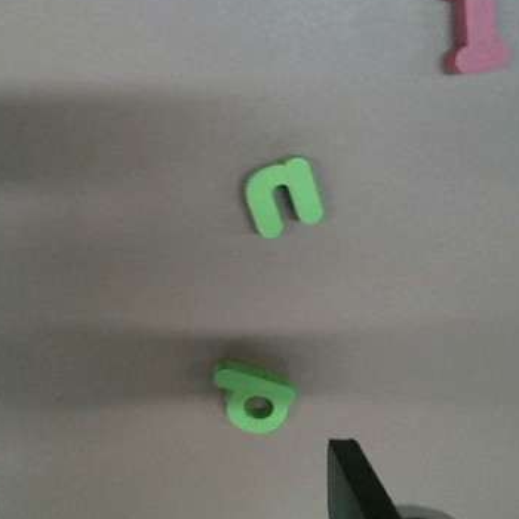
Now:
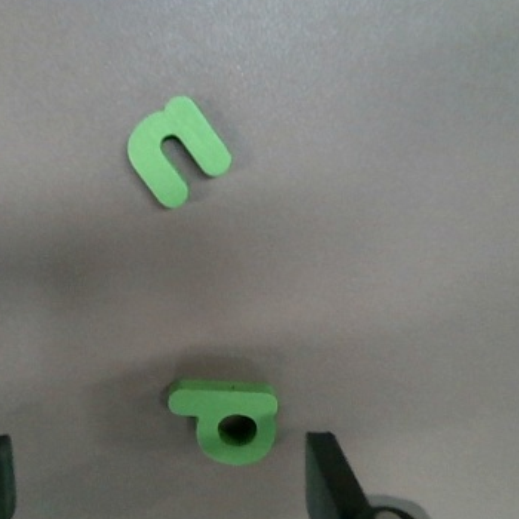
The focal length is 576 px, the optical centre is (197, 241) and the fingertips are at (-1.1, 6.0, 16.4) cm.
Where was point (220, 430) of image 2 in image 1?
[245, 405]
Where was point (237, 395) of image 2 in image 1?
[266, 383]
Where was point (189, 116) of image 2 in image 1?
[301, 174]
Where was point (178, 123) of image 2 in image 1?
[292, 178]
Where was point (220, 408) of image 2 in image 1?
[251, 389]
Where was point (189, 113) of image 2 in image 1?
[302, 172]
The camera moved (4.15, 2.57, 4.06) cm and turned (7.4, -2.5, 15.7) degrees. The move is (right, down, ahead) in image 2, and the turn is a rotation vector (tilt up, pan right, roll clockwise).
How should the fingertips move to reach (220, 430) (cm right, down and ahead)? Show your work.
Same point in image 1: (245, 405)
Lens distortion: small
With the camera's turn undone = (245, 405) rotated by (-7.4, 2.5, -15.7) degrees = (328, 465)
Shift in x = 328 - 220 = 108 px
Pixels from centre = 328 - 197 = 131 px
Depth = (focal length * move right - pixels from centre * move ahead) / shift = (576 * 4.15 - 131 * 4.06) / 108 = (2390.4 - 531.86) / 108 = 1858.54 / 108 = 17.2 cm
Right of the camera = (x - centre x) * depth / focal length = (220 - 197) * 17.2 / 576 = 0.7 cm
Down from the camera = (y - centre y) * depth / focal length = (430 - 241) * 17.2 / 576 = 5.6 cm
Offset = (right, down, depth) - fingertips = (0.7, 5.6, 17.2) - (-1.1, 6.0, 16.4) = (1.8, -0.4, 0.8) cm
If I closed now, would that point be between the fingertips? maybe
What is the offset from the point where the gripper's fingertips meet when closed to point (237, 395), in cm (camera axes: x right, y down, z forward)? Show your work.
Same point in image 1: (266, 383)
Lens distortion: small
With the camera's turn undone = (266, 383) rotated by (-7.4, 2.5, -15.7) degrees = (343, 436)
Shift in x = 343 - 237 = 106 px
Pixels from centre = 343 - 197 = 146 px
Depth = (focal length * move right - pixels from centre * move ahead) / shift = (576 * 4.15 - 146 * 4.06) / 106 = (2390.4 - 592.76) / 106 = 1797.64 / 106 = 17.0 cm
Right of the camera = (x - centre x) * depth / focal length = (237 - 197) * 17.0 / 576 = 1.2 cm
Down from the camera = (y - centre y) * depth / focal length = (395 - 241) * 17.0 / 576 = 4.5 cm
Offset = (right, down, depth) - fingertips = (1.2, 4.5, 17.0) - (-1.1, 6.0, 16.4) = (2.3, -1.5, 0.6) cm
If I closed now, would that point be between the fingertips? maybe
